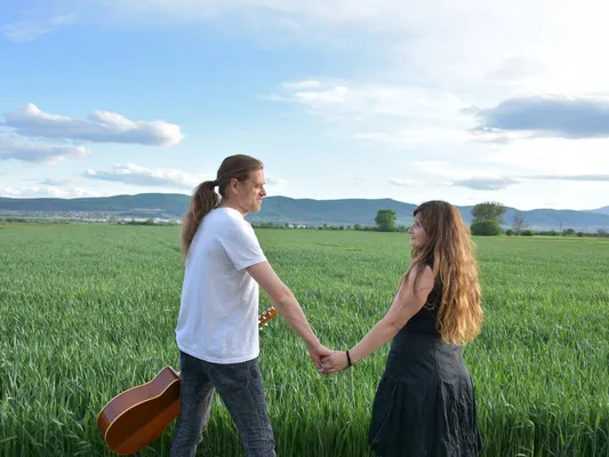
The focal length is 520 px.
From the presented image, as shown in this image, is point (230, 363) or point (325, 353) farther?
point (325, 353)

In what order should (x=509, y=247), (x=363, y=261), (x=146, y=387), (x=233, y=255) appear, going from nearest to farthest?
(x=233, y=255)
(x=146, y=387)
(x=363, y=261)
(x=509, y=247)

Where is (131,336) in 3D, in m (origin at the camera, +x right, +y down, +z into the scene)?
(-2.41, 1.51, 7.25)

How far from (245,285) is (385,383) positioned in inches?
41.4

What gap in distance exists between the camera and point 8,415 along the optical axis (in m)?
3.80

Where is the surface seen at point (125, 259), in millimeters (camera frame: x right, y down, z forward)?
(-8129, 1427, 23498)

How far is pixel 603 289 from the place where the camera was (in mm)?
15173

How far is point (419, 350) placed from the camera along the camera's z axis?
302 cm

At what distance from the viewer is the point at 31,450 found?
378 cm

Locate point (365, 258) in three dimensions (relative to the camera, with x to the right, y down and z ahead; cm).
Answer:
(321, 161, 2761)

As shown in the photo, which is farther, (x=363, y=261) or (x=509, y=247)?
(x=509, y=247)

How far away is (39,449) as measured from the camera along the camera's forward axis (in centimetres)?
371

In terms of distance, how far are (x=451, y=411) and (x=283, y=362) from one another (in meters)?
2.66

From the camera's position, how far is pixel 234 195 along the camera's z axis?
2914 mm

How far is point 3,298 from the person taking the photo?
1118cm

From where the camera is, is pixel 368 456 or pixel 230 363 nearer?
pixel 230 363

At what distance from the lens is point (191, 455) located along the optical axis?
3.18m

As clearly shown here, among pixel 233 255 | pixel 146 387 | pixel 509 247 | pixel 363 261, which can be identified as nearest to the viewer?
pixel 233 255

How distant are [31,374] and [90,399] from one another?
1.28m

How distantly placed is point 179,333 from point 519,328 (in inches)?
280

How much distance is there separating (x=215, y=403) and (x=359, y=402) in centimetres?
112

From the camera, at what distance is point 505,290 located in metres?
14.2

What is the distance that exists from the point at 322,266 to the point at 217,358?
1898 centimetres
